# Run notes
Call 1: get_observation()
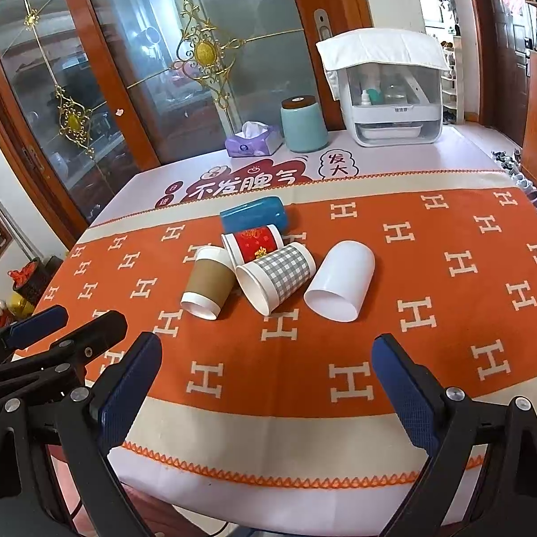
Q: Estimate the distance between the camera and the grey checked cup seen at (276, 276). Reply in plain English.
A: 32.6 cm or so.
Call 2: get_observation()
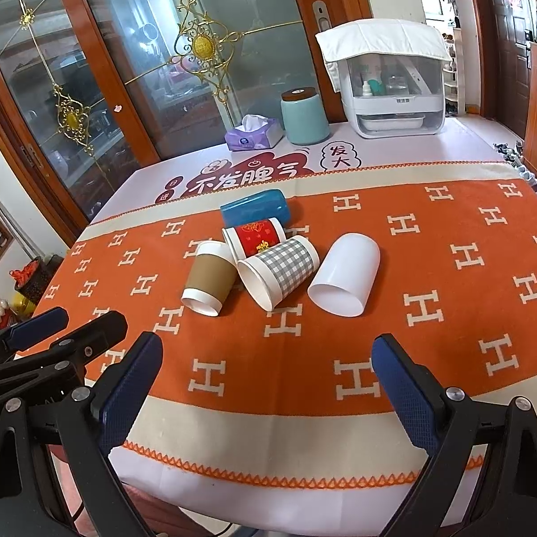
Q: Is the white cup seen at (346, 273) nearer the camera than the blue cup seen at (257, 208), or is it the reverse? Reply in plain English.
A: The white cup is in front.
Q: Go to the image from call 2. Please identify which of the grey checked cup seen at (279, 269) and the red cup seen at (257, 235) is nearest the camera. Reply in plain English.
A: The grey checked cup is closer.
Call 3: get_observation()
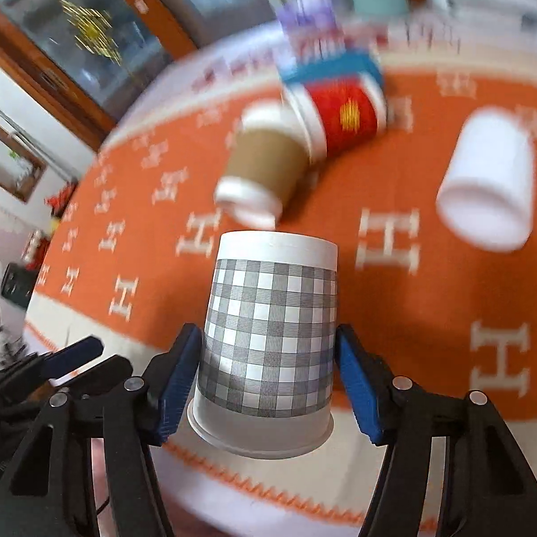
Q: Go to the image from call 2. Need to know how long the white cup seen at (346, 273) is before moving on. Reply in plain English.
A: About 10.3 cm, I think.
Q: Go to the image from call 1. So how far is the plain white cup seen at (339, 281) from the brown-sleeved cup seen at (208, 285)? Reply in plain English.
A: About 16.7 cm apart.
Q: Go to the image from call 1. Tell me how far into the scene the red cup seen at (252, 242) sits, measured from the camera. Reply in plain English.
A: Around 38.3 cm.
